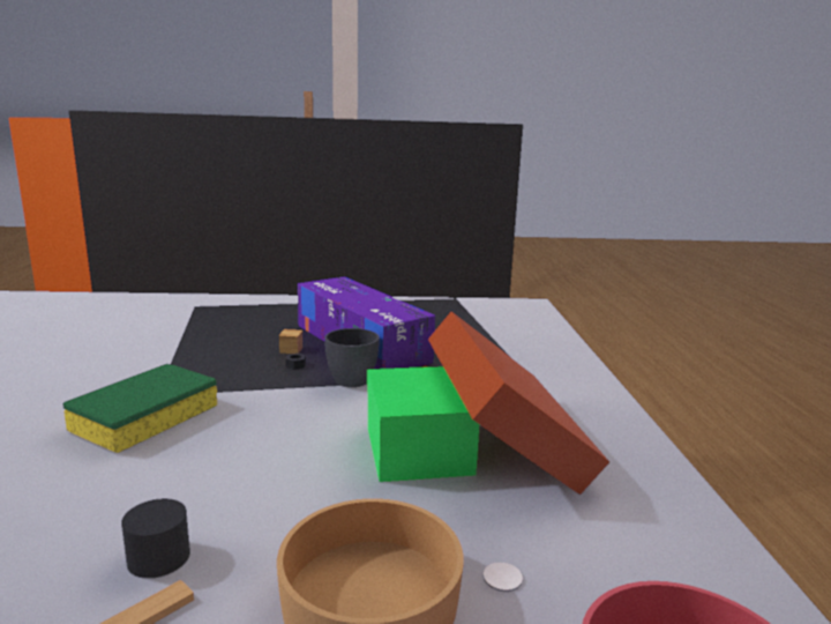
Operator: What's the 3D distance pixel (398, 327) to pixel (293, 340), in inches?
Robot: 5.1
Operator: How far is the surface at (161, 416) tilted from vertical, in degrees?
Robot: 2
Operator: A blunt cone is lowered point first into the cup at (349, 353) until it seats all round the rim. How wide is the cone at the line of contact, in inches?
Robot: 1.9
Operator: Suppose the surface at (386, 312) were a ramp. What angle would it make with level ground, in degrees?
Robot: 0
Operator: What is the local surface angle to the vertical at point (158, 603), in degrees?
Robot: 89
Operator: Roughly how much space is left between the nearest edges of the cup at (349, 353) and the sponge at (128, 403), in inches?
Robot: 4.2
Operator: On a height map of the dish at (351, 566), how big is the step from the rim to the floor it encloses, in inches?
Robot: 1.1
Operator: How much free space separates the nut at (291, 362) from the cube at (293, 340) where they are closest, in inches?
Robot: 0.9
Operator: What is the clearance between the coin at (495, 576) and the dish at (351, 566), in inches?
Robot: 0.7
